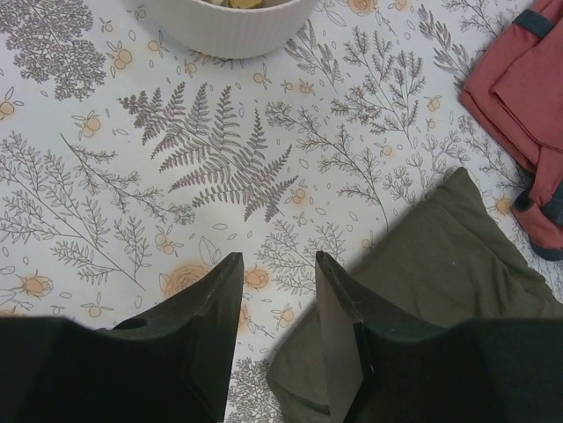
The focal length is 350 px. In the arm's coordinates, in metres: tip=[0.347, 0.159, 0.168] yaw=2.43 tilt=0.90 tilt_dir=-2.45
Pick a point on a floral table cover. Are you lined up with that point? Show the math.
Floral table cover: at (157, 158)
Going straight down, the gripper lands at: (243, 238)
Gap right in the picture ≈ -0.072 m
Gap up in the picture ≈ 0.066 m
Picture right, in the arm's axes = (cos(yaw), sin(yaw)) = (cos(2.43), sin(2.43)) = (-0.757, 0.653)
Picture up, in the arm's axes = (-sin(yaw), cos(yaw)) = (-0.653, -0.757)
Move = gap right × picture right + gap up × picture up = -0.072 × (-0.757, 0.653) + 0.066 × (-0.653, -0.757) = (0.011, -0.097) m
Target = tip + move = (0.347, 0.159) + (0.011, -0.097) = (0.358, 0.062) m
Distance to move = √(0.011² + (-0.097)²) = 0.098 m
Lined up (within 0.02 m)? 0.098 ≥ 0.02, so no
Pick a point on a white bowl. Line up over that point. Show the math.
White bowl: at (217, 31)
Going straight down, the gripper lands at: (243, 238)
Gap right in the picture ≈ -0.025 m
Gap up in the picture ≈ 0.139 m
Picture right, in the arm's axes = (cos(yaw), sin(yaw)) = (cos(2.43), sin(2.43)) = (-0.757, 0.653)
Picture up, in the arm's axes = (-sin(yaw), cos(yaw)) = (-0.653, -0.757)
Move = gap right × picture right + gap up × picture up = -0.025 × (-0.757, 0.653) + 0.139 × (-0.653, -0.757) = (-0.072, -0.122) m
Target = tip + move = (0.347, 0.159) + (-0.072, -0.122) = (0.275, 0.037) m
Distance to move = √((-0.072)² + (-0.122)²) = 0.142 m
Lined up before the move (within 0.02 m)? 0.142 ≥ 0.02, so no
